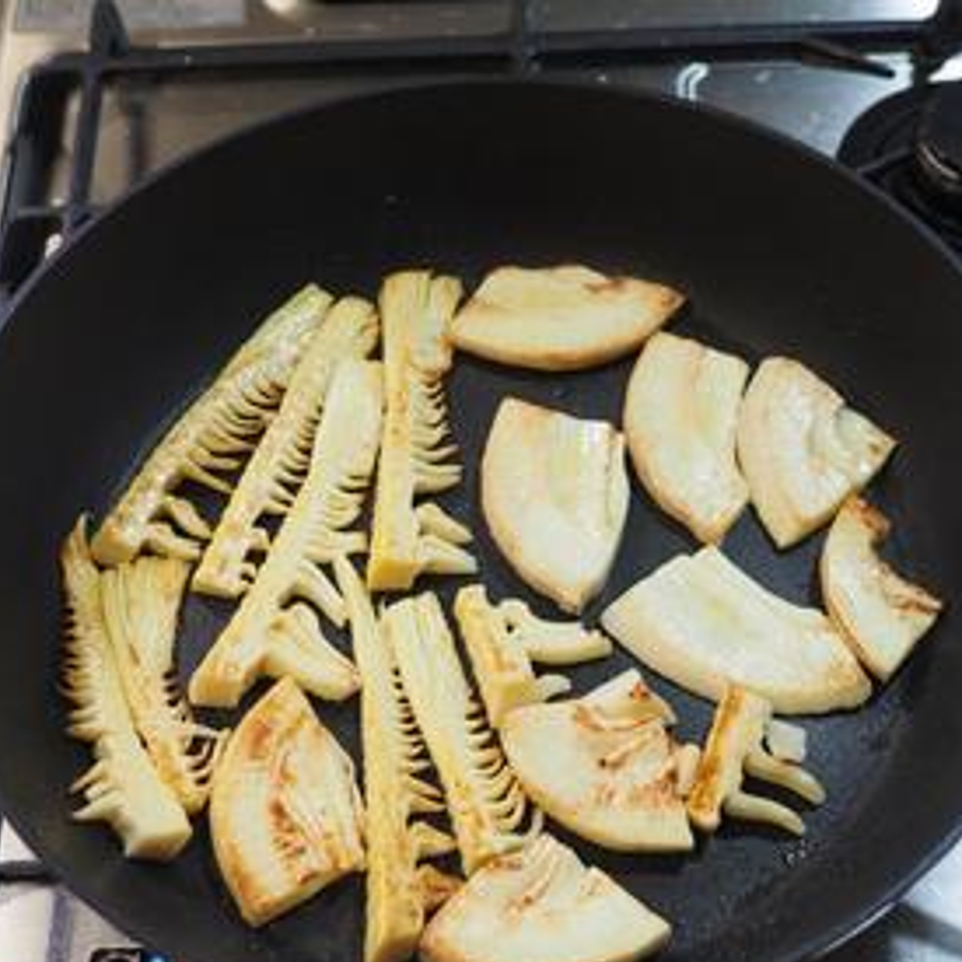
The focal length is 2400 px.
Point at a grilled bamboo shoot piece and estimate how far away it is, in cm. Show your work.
Pixel: (393, 795)
Endpoints: (348, 561), (407, 956)
Size in the image = √((407 − 348)² + (956 − 561)²) = 399 px
True size ≈ 9.5 cm
Depth = focal length × true size ÷ size in the image = 2400 × 9.5 ÷ 399 = 57.1 cm
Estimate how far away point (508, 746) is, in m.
0.585
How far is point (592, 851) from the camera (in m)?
0.574
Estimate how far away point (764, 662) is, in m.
0.598
